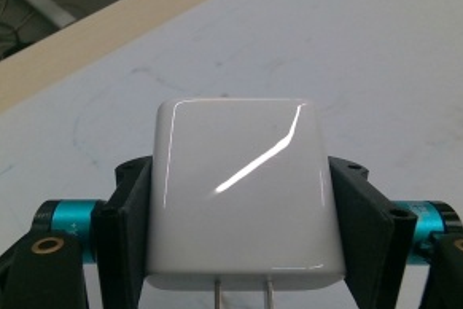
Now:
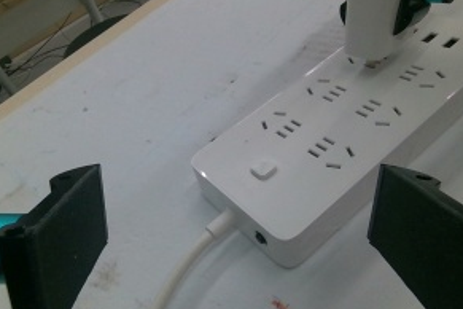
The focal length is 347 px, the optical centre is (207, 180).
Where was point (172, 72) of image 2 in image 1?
[363, 73]
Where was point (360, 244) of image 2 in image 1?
out of view
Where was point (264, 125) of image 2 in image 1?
out of view
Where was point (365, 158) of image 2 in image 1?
out of view
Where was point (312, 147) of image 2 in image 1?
out of view
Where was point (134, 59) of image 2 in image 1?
[291, 27]
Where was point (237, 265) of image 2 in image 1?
out of view
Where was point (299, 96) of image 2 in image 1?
out of view
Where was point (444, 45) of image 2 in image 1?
out of view
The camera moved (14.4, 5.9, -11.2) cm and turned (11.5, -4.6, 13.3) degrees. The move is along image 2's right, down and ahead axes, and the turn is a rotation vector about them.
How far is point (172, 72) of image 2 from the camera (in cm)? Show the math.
Same point in image 1: (363, 73)
Lens distortion: small
Corrected for the turn = (363, 73) rotated by (-11.5, 4.6, -13.3) degrees = (368, 108)
Shift in x = 368 - 172 = 196 px
Pixels from centre = 368 - 207 = 161 px
Depth = (focal length * move right - pixels from centre * move ahead) / shift = (347 * 14.4 - 161 * (-11.2)) / 196 = (4996.8 - (-1803.2)) / 196 = 6800 / 196 = 34.7 cm
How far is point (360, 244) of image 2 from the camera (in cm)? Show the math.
Same point in image 1: out of view, so can't triangulate
Estimated depth ≈ 18.6 cm
